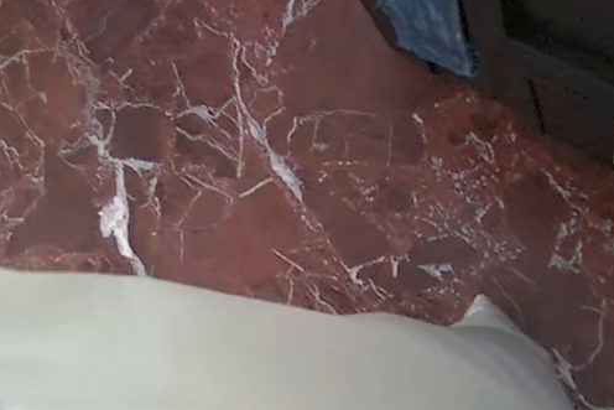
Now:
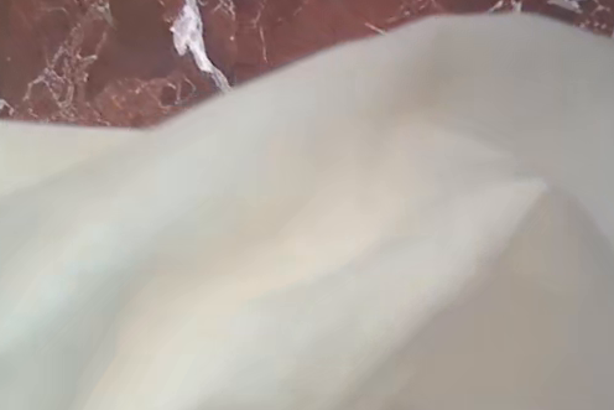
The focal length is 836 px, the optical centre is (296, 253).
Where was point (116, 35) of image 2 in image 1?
[45, 205]
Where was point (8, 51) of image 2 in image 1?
out of view
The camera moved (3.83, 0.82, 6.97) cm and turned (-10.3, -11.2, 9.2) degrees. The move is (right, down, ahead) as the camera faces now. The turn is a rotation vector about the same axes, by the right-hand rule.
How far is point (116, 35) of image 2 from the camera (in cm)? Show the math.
In image 1: (45, 205)
Lens distortion: small, but non-square pixels can throw off triangulation
Depth ~ 48.0 cm
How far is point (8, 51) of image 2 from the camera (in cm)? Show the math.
In image 1: out of view, so can't triangulate
Depth ~ 53.7 cm
